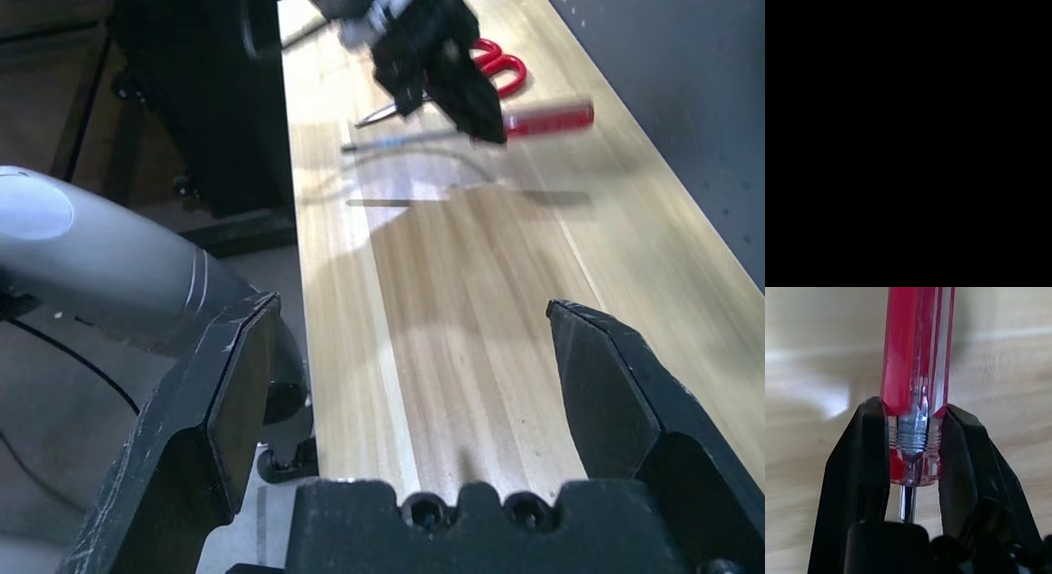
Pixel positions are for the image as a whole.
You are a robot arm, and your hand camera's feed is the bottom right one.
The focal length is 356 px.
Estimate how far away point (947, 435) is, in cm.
11.4
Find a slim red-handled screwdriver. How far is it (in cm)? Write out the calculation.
Location: (919, 330)
Opposite edges: (883, 364), (948, 369)
Apparent size = √((948 − 883)² + (369 − 364)²) = 65 px
Real size ≈ 2.2 cm
Depth = focal length × real size ÷ apparent size = 356 × 2.2 ÷ 65 = 12.0 cm
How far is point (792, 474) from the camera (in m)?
0.147
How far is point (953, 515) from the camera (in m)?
0.096
